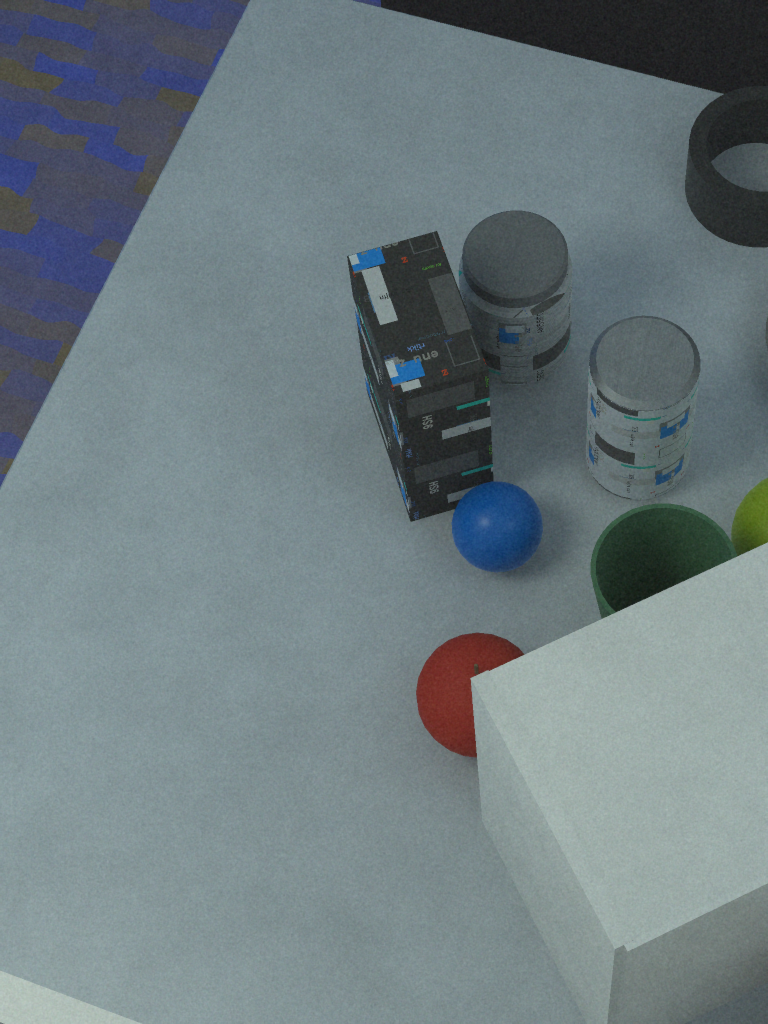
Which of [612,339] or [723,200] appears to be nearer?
[612,339]

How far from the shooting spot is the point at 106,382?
1424 mm

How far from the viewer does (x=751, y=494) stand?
128.7cm

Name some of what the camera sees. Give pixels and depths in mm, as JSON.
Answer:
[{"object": "jar", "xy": [518, 295], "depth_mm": 1307}, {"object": "can", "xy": [641, 406], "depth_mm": 1250}]

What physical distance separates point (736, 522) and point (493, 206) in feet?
1.03

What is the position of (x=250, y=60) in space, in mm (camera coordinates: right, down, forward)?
(-97, -327, 1542)

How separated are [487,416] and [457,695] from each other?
16.9 centimetres

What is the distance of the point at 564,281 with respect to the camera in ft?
4.36

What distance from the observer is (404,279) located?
1.25 m

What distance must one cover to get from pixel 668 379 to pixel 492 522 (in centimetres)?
13.8

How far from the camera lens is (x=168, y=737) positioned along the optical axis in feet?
4.28

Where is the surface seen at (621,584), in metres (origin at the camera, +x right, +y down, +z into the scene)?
(0.144, 0.044, 1.291)

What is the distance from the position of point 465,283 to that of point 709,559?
23.5cm

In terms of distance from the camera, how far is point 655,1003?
112.4cm

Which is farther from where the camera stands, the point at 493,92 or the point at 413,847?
the point at 493,92

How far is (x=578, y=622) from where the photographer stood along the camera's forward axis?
4.330 feet

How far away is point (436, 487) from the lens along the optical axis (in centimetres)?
132.9
